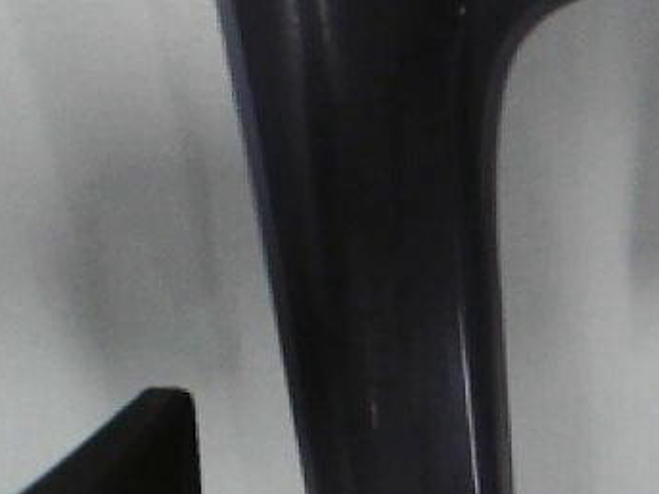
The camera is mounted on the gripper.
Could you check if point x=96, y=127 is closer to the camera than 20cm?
yep

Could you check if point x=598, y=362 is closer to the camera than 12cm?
nope

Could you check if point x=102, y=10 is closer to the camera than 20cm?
yep

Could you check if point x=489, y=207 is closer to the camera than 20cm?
yep

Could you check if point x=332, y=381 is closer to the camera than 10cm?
nope

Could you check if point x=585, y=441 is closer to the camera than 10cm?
nope

